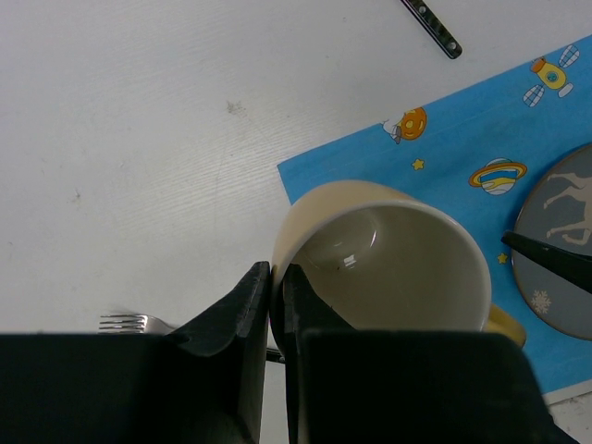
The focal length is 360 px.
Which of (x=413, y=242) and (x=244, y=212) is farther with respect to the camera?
(x=244, y=212)

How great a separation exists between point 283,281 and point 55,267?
0.376m

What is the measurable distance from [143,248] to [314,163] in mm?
205

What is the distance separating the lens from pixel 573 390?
1.335 ft

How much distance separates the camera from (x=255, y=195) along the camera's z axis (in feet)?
1.253

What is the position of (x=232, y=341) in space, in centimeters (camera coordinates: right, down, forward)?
(-1.2, 2.3, 7.3)

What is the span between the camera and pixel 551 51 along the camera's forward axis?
1.169ft

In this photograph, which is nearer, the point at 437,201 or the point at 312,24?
the point at 312,24

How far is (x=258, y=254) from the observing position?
39.2 centimetres

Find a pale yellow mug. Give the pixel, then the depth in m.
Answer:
[388, 250], 0.203 m

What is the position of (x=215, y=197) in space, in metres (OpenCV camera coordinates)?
(-0.081, -0.032, 0.383)

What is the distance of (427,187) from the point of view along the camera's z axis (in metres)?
0.376

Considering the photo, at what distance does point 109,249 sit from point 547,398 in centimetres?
42.4

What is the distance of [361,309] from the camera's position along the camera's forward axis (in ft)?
0.639

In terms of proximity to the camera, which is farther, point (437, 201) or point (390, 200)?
point (437, 201)

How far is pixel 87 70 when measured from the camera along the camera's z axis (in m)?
0.364

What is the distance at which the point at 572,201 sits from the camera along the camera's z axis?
1.215ft

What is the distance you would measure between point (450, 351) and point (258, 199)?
35.6 centimetres
